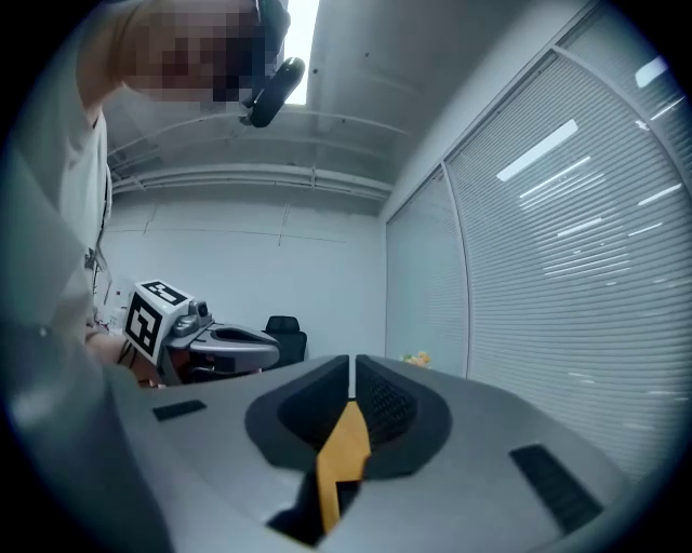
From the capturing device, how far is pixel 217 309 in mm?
1669

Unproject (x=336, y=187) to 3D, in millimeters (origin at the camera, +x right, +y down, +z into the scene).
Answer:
(-142, -1062, 1842)

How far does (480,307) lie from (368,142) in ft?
7.785

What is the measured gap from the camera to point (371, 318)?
2.000 m

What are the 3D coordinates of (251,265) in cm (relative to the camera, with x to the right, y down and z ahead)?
(-120.9, -11.9, 186.0)

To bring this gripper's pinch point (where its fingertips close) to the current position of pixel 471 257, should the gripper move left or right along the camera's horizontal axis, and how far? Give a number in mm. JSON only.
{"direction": "right", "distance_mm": 722}

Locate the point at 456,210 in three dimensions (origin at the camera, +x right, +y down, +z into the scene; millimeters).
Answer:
(707, -423, 913)

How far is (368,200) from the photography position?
7.809 feet

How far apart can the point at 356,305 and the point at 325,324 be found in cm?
44.0

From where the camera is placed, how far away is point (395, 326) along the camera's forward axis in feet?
5.328

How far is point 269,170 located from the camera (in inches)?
62.69

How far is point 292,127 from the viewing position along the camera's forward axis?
1676mm

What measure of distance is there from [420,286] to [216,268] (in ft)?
7.643

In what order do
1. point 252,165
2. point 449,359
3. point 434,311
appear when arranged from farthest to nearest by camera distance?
1. point 252,165
2. point 434,311
3. point 449,359

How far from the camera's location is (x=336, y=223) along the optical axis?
7.203 ft

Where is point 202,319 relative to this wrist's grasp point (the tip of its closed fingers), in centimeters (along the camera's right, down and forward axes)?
(-19.4, 0.8, 7.0)

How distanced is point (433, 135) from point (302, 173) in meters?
1.398

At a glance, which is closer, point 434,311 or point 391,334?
point 434,311

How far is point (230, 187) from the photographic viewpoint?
1.981 meters

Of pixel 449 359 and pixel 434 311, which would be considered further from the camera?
pixel 434 311

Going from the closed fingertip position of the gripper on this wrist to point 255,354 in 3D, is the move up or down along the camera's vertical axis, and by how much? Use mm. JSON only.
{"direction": "down", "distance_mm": 38}

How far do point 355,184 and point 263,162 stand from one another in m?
1.409

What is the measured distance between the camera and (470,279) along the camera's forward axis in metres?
0.812

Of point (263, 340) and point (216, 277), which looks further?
point (216, 277)

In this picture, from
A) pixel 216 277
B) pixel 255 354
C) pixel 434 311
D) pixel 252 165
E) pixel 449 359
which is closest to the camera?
pixel 255 354

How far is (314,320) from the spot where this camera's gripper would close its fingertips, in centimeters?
188.1

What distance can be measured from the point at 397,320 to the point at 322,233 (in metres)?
1.418
